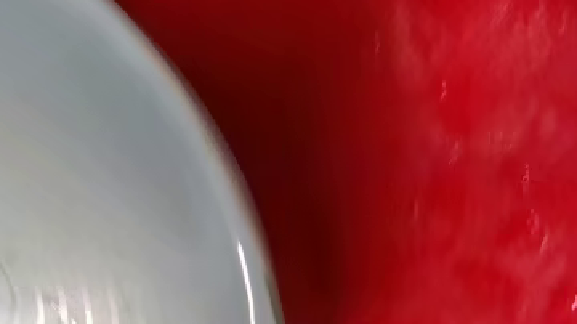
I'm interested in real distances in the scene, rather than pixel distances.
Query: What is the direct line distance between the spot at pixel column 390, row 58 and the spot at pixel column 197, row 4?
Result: About 3.8 cm
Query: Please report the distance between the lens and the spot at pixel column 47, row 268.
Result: About 11.4 cm
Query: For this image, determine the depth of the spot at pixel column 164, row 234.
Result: About 10.7 cm
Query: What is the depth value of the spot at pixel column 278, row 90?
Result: About 9.9 cm
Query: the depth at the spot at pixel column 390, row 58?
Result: About 9.2 cm
